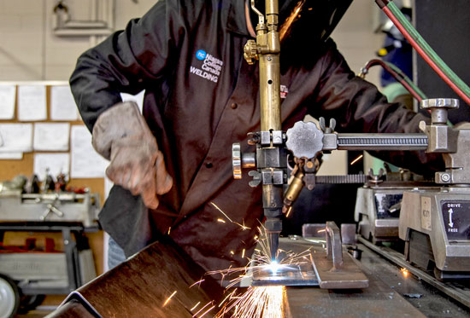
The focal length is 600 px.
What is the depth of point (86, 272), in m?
3.072
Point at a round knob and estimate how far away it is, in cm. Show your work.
Location: (304, 140)
Edges: (287, 130), (321, 149)
Size in pixels = √((321 - 287)² + (149 - 130)²) = 39 px
Real size ≈ 7.1 cm
Depth = focal length · real size / size in pixels = 600 · 7.1 / 39 = 109.2 cm
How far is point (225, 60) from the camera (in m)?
1.502
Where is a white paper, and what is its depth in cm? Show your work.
Location: (85, 155)
Edges: (75, 125), (92, 177)
Size in pixels = √((92 - 75)² + (177 - 125)²) = 55 px
Real size ≈ 31.0 cm
Depth = focal length · real size / size in pixels = 600 · 31.0 / 55 = 338.2 cm
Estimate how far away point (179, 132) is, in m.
1.489
